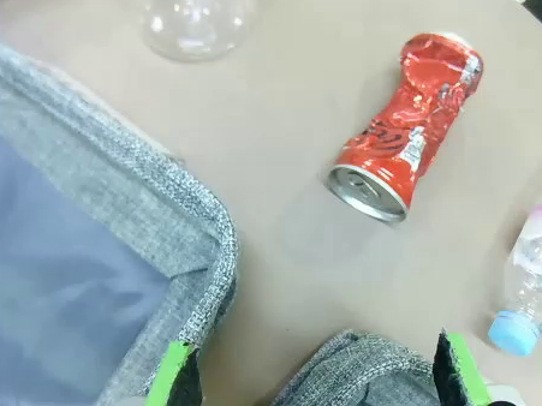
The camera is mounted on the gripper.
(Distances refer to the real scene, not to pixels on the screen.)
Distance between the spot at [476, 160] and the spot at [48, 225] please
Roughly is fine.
291 millimeters

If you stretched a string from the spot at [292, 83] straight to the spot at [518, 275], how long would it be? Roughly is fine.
201 millimeters

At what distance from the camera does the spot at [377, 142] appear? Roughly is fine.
241 millimeters

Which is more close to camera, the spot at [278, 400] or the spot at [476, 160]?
The spot at [278, 400]

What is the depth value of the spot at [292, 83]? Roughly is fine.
287 millimeters

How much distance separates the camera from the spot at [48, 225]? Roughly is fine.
248 millimeters

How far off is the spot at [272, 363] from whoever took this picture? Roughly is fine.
249 millimeters

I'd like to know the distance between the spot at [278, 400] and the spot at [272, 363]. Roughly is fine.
24 millimeters

